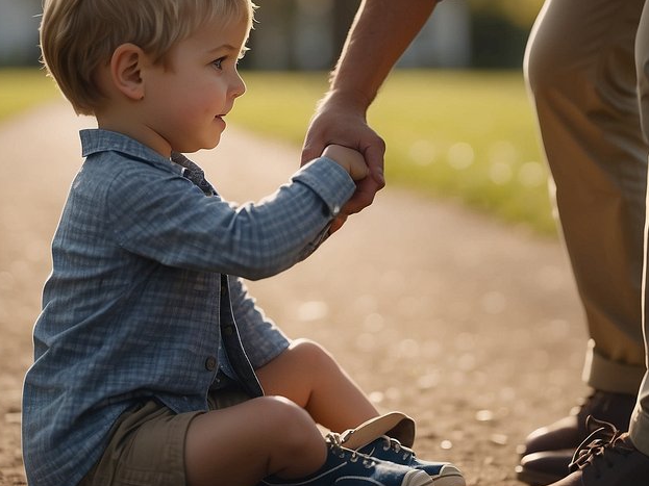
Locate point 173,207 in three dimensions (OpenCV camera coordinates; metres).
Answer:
(-0.28, -0.07, 2.45)

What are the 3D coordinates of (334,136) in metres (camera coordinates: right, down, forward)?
(0.02, -0.21, 2.60)

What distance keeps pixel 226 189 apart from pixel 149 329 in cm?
640

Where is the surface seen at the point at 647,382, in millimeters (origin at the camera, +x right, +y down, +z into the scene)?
(616, 267, 2465)

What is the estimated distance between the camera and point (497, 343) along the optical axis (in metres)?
4.65

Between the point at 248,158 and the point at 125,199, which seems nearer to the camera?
the point at 125,199

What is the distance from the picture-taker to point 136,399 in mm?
2547

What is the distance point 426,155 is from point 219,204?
363 inches

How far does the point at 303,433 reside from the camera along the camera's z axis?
2.52 meters

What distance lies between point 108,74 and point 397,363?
202 centimetres

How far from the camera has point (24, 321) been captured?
504 centimetres

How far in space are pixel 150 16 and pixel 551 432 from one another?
52.3 inches

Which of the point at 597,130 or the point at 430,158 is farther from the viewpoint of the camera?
the point at 430,158

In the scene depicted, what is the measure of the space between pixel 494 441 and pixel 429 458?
10.2 inches

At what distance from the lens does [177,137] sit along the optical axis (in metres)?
2.61

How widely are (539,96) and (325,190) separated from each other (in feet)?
2.55

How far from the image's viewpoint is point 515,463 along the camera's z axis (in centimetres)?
315

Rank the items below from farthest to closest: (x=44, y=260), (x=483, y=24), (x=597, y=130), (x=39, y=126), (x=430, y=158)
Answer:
(x=483, y=24) > (x=39, y=126) > (x=430, y=158) > (x=44, y=260) > (x=597, y=130)

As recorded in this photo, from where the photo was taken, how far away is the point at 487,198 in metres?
8.64

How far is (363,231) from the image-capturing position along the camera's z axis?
25.3 ft

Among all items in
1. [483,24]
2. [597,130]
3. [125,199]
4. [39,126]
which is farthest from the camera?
[483,24]

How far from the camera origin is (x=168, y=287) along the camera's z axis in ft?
8.37

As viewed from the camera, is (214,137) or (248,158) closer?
(214,137)
